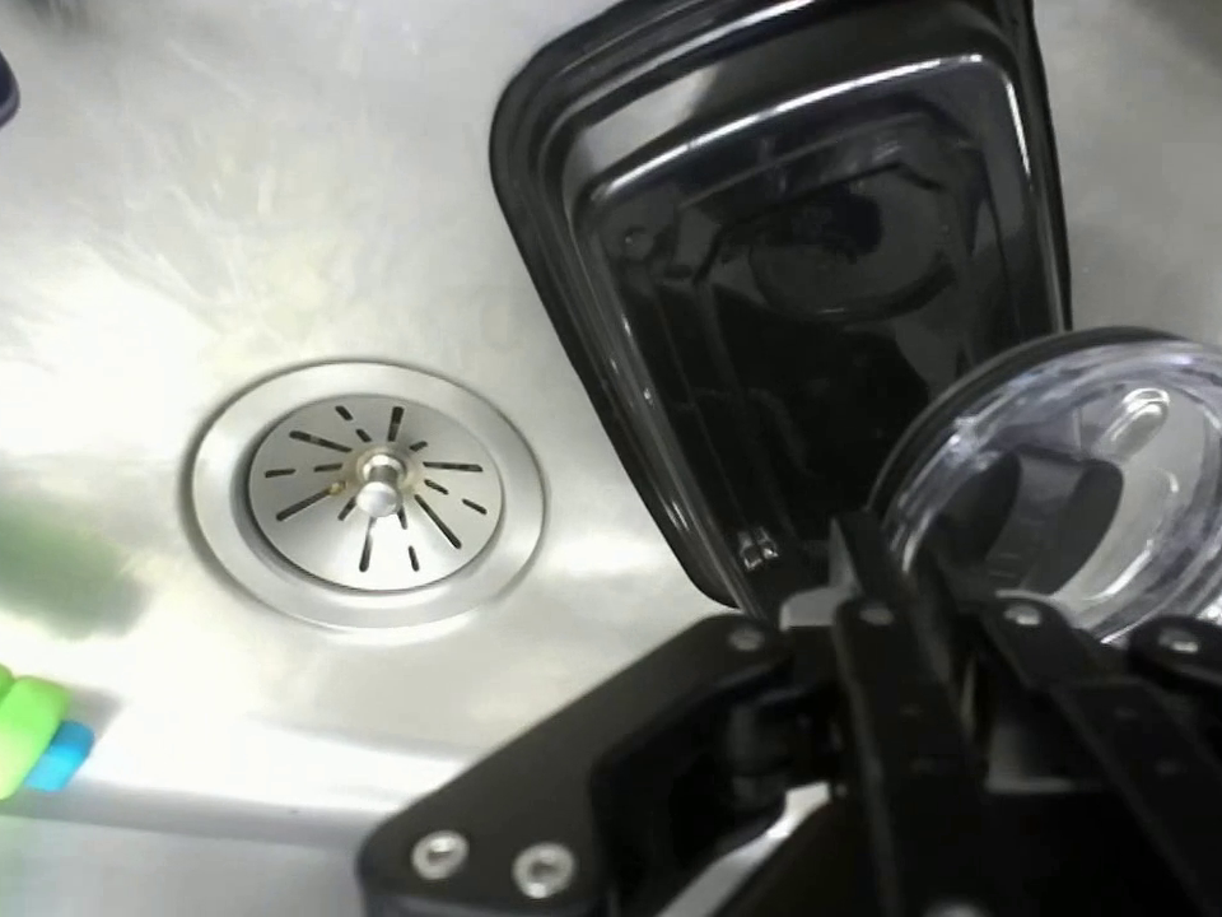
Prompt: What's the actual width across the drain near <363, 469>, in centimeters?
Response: My estimate is 10.8 cm.

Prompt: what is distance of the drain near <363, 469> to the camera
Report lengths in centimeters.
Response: The camera is 30.2 cm from the drain near <363, 469>.

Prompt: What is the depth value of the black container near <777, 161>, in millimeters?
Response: Looks like 209 mm.

